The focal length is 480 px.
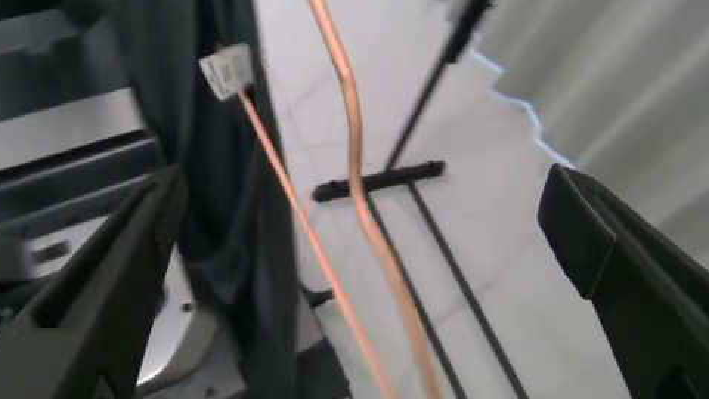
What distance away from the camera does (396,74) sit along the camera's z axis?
5.214 ft

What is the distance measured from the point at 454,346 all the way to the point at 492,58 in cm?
104.1

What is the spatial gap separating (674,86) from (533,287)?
1.946ft

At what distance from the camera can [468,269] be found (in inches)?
50.01

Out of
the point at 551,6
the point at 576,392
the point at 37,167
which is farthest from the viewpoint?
the point at 551,6

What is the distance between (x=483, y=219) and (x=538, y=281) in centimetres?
21.7

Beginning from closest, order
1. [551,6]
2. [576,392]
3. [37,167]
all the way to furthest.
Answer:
[37,167] < [576,392] < [551,6]

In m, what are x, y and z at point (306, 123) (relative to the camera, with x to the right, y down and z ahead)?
(-0.143, -0.222, 1.389)

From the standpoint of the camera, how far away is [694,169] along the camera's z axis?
1195mm

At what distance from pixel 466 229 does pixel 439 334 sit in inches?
12.56

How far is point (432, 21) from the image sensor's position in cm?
177.9

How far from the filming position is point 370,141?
4.624 ft

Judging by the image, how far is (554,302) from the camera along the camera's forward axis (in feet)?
4.20

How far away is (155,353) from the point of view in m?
0.33

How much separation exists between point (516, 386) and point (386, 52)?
3.598 feet

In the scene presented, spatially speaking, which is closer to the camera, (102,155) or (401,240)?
(102,155)

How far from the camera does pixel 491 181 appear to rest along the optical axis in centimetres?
145.0

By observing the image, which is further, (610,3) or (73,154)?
(610,3)

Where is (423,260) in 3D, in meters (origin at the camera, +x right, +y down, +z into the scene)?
(0.174, 0.157, 1.248)

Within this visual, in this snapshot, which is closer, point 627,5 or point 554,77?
point 627,5

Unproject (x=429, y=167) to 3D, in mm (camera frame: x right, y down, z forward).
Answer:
(208, -91, 1373)

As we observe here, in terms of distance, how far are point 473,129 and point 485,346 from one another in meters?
0.69

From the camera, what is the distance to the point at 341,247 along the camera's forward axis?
3.966ft
